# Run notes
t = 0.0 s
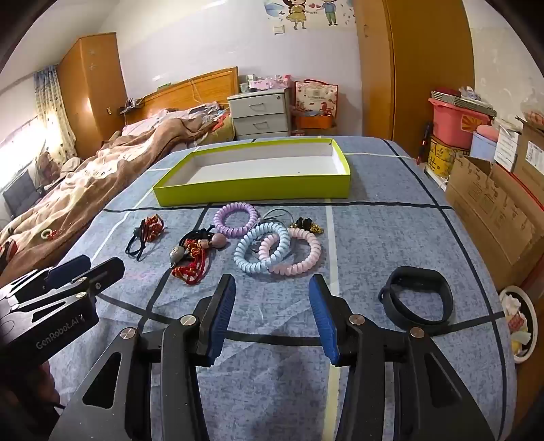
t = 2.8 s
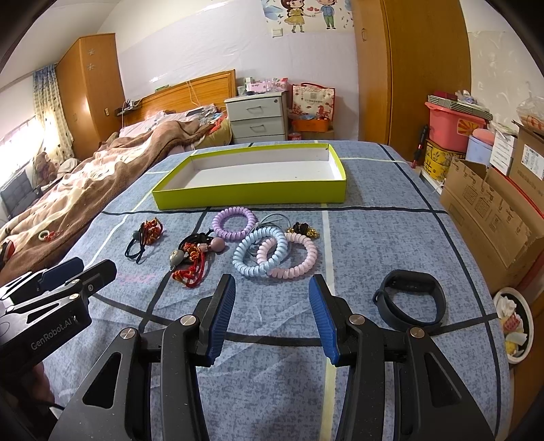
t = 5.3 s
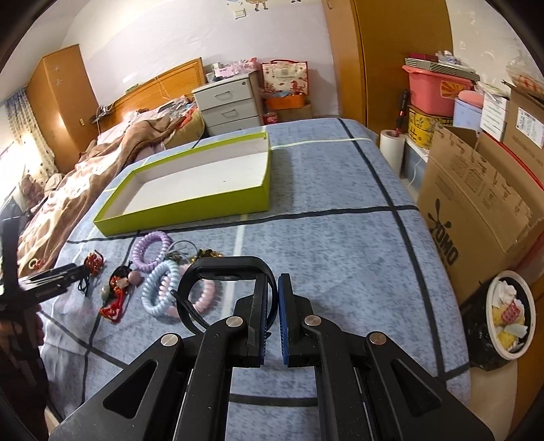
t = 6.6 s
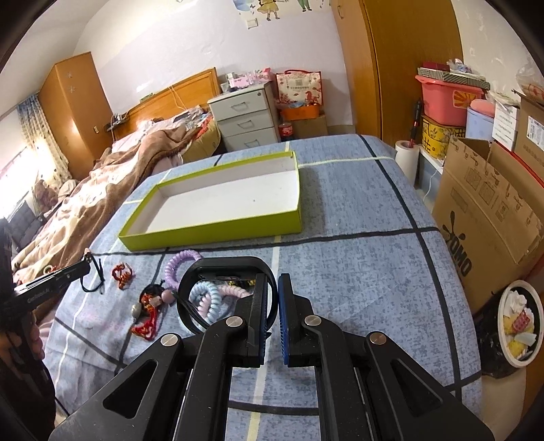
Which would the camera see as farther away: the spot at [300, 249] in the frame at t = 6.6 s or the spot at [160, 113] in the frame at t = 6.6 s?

Comparing how far the spot at [300, 249] in the frame at t = 6.6 s and the spot at [160, 113] in the frame at t = 6.6 s are from the camera, the farther is the spot at [160, 113] in the frame at t = 6.6 s.

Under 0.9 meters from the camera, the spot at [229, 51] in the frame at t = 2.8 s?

No.

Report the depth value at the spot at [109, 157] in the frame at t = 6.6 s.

The camera depth at the spot at [109, 157] in the frame at t = 6.6 s is 1.47 meters.

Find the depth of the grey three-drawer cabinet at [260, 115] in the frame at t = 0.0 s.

The grey three-drawer cabinet at [260, 115] in the frame at t = 0.0 s appears at a camera distance of 1.28 meters.

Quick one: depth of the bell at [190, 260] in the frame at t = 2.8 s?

Seen from the camera, the bell at [190, 260] in the frame at t = 2.8 s lies at a depth of 0.20 meters.

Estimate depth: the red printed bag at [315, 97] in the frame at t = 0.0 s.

Relative to the camera, the red printed bag at [315, 97] in the frame at t = 0.0 s sits at a depth of 1.38 meters.

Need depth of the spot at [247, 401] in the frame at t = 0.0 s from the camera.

From where the picture was taken, the spot at [247, 401] in the frame at t = 0.0 s is about 0.10 meters away.

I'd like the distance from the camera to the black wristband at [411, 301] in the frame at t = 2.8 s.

Seen from the camera, the black wristband at [411, 301] in the frame at t = 2.8 s lies at a depth of 0.14 meters.

